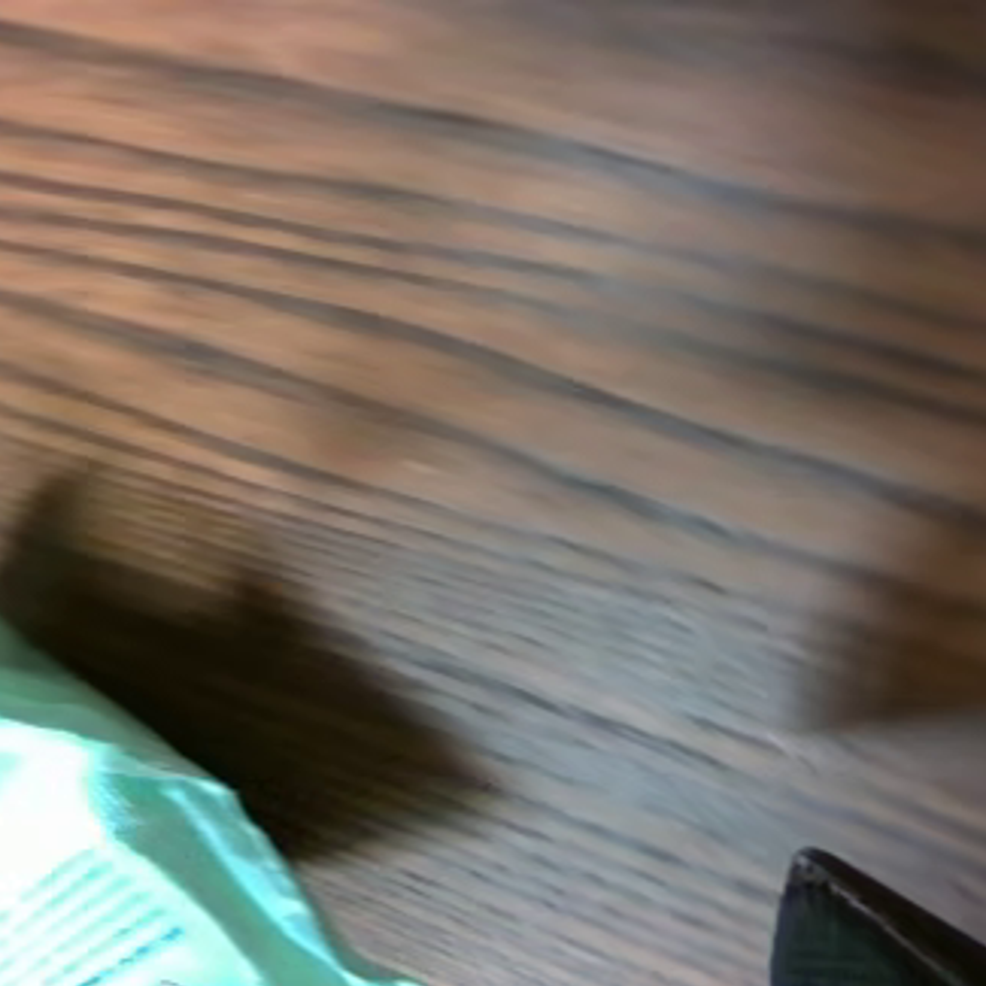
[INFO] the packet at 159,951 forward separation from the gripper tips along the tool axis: 1.8 cm
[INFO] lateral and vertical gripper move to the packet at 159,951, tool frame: 2.6 cm left / 2.6 cm down
